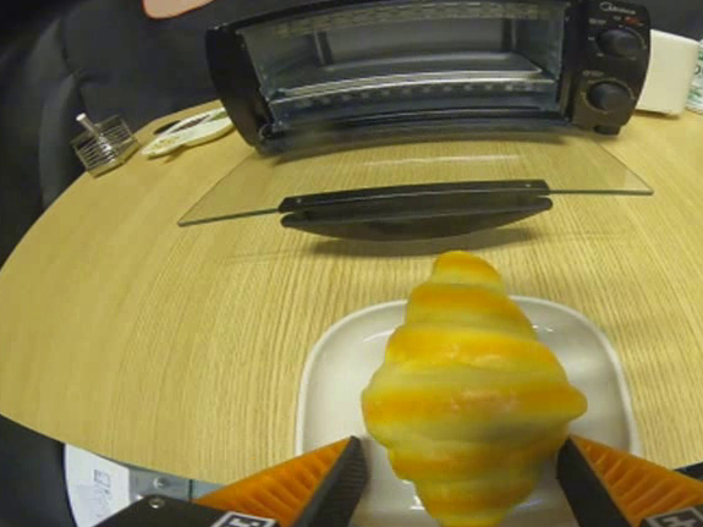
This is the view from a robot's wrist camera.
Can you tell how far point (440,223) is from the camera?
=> 8.7 in
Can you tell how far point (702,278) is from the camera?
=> 7.1 in
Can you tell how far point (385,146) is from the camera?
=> 14.5 in
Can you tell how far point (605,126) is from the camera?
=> 12.7 in
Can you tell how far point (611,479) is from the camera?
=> 3.2 in
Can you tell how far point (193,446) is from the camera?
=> 7.2 in
